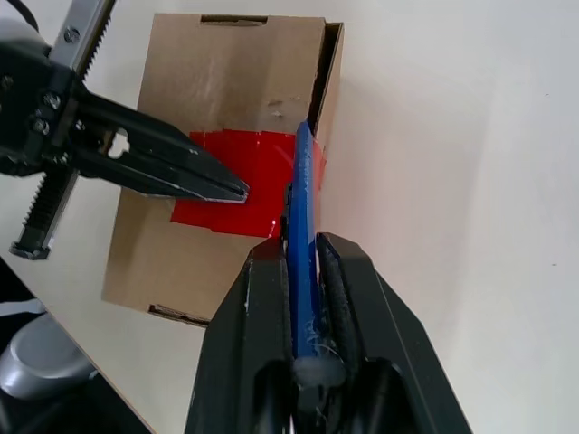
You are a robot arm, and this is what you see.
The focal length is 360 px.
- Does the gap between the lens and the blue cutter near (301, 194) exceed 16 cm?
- No
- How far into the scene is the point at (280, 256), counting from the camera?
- 7.8 cm
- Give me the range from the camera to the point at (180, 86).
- 16.4 cm
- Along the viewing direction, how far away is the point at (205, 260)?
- 15.3 cm
